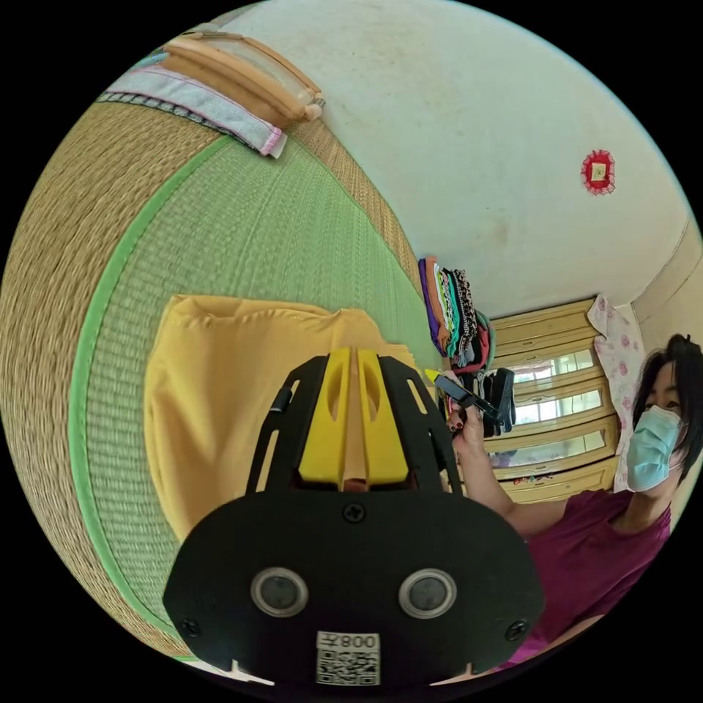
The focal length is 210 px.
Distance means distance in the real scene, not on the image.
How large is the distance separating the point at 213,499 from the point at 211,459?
0.114ft

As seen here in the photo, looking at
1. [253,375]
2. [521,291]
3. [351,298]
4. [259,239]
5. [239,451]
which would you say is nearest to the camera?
[239,451]

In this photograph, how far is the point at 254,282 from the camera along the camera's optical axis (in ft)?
0.699

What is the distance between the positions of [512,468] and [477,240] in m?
2.089

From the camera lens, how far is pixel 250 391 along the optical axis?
0.576 feet

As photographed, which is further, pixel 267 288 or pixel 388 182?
pixel 388 182

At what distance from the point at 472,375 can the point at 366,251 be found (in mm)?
1504

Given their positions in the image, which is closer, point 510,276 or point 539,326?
point 510,276

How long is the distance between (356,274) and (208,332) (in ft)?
1.166

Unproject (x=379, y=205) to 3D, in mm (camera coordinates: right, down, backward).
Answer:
(104, -618, -708)

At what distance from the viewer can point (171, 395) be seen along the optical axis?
0.117m

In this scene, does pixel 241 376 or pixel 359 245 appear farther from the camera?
pixel 359 245

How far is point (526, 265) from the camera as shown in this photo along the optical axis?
3.665ft

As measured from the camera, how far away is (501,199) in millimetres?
680

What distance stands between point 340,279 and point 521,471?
2408 mm

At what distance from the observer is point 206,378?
141 millimetres

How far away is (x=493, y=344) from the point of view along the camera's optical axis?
1536mm

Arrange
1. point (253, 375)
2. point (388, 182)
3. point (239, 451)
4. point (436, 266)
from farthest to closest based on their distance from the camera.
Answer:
point (436, 266) > point (388, 182) > point (253, 375) > point (239, 451)

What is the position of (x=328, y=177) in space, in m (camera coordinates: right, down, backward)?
(-0.064, -0.445, -0.396)

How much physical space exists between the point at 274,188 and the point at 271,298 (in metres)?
0.201

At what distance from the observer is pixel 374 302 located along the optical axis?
1.633ft

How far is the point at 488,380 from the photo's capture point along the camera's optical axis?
1.485 m

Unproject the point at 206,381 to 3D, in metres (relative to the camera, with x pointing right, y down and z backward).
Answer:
(-0.119, 0.020, -0.141)
